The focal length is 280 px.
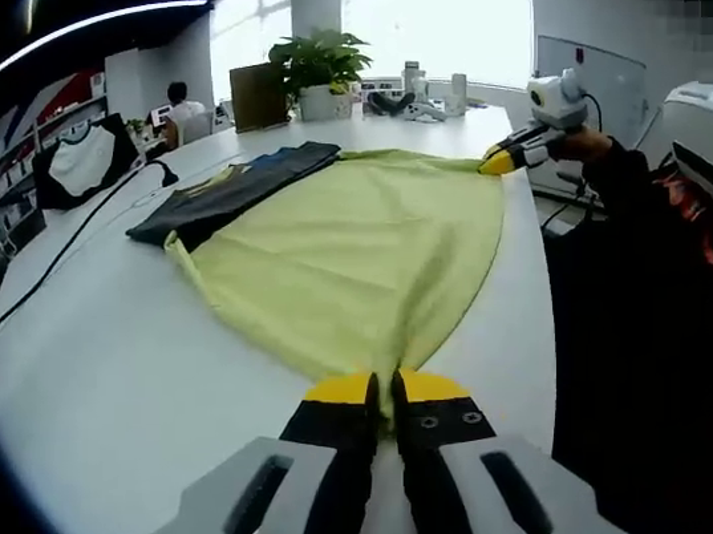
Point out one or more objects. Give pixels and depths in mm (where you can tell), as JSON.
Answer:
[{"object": "dark template", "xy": [234, 191], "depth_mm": 319}, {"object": "black cable", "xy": [75, 231]}, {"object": "white table", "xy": [101, 371]}, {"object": "yellow-green garment", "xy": [352, 251], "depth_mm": 208}, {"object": "potted plant", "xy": [315, 71], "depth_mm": 784}]

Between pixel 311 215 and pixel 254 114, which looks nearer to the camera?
pixel 311 215

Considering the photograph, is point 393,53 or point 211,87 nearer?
point 393,53

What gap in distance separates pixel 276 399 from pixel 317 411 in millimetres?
48

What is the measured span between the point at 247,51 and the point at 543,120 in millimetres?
3822

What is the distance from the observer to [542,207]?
1759mm

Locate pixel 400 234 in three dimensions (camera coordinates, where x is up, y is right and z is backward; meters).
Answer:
(0.026, 0.035, -0.220)

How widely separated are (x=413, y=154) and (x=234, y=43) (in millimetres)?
3966

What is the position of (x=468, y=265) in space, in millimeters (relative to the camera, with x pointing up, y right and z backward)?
(1, 78, -185)

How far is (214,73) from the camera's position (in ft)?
9.792

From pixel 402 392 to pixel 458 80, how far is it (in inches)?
44.79

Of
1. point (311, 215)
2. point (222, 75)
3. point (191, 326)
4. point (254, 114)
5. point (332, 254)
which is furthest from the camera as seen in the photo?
point (222, 75)

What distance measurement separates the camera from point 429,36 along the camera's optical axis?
66.76 inches

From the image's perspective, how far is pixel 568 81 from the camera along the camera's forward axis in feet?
0.676

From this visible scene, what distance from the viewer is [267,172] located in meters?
0.372

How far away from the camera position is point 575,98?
0.215 m

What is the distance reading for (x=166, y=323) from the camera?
0.160 meters

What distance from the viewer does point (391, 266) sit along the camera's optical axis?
18.8 centimetres
